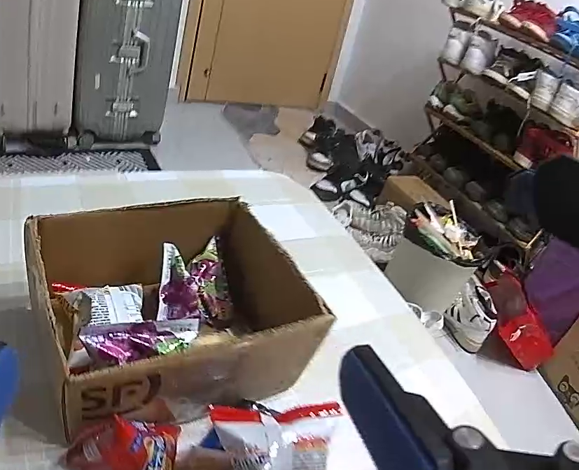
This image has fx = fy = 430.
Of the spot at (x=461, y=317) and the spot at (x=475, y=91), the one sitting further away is the spot at (x=475, y=91).
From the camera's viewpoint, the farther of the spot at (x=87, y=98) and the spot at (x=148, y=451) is the spot at (x=87, y=98).
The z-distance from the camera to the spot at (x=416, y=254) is 1.22 m.
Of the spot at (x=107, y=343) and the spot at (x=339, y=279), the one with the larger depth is the spot at (x=339, y=279).
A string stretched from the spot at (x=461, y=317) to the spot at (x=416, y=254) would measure 0.41 m.
